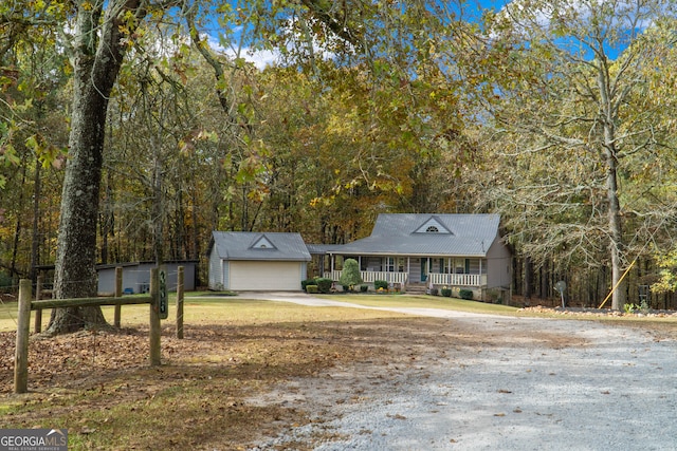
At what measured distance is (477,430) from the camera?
5348 millimetres

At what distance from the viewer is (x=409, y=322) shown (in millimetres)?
15531

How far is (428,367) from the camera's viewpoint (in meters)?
8.81

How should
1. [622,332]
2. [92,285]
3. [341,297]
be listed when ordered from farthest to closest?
1. [341,297]
2. [622,332]
3. [92,285]

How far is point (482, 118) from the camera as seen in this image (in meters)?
15.7

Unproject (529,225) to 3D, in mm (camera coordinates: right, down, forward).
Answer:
(10298, 0, 32219)

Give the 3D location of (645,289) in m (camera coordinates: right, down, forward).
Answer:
(23.58, 4.95, 45.84)

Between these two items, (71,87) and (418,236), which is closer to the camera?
(71,87)

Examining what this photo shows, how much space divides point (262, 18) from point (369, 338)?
7072 mm

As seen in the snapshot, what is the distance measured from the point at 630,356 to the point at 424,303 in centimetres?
1704

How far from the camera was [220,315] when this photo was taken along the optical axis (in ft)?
54.2

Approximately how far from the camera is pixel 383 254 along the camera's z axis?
1467 inches

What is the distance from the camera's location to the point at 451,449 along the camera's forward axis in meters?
4.79

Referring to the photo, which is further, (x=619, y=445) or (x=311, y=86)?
(x=311, y=86)

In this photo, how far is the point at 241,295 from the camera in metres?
31.8

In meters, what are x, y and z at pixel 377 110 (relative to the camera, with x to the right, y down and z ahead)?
(0.53, -1.59, 8.26)

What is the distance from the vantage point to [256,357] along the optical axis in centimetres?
897

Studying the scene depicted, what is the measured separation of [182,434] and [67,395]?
2.08 m

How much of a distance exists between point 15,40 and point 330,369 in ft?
27.5

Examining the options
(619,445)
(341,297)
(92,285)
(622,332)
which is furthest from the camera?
(341,297)

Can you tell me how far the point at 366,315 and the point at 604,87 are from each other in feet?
41.2

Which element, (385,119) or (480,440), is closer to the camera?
(480,440)

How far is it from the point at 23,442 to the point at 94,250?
642 centimetres
